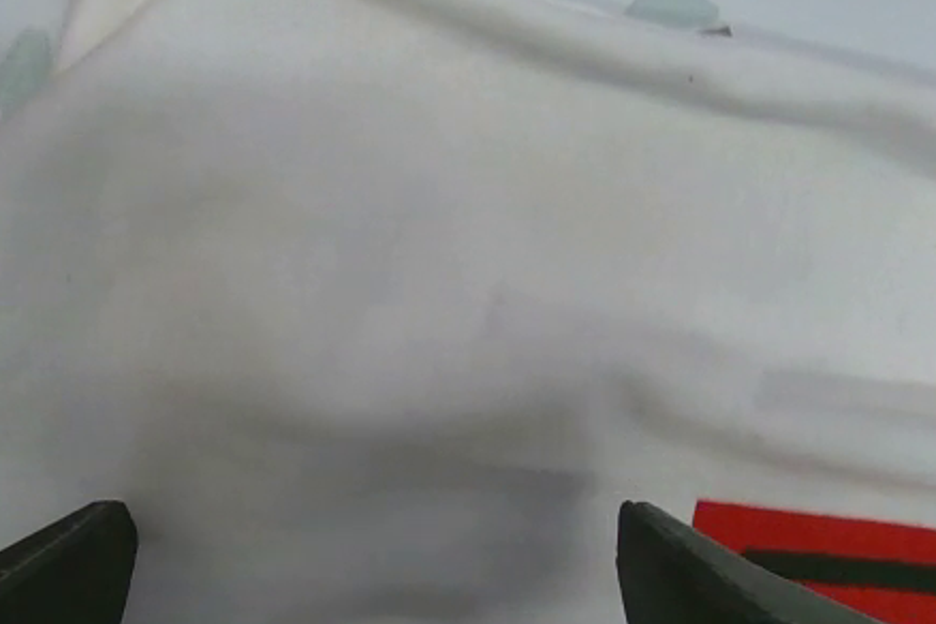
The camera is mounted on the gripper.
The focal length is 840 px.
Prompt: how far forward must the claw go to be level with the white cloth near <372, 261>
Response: 37 millimeters

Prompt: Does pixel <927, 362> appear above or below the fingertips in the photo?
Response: above

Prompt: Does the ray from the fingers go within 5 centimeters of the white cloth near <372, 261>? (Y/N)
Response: Y

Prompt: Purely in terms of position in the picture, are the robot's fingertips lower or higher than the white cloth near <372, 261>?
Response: lower

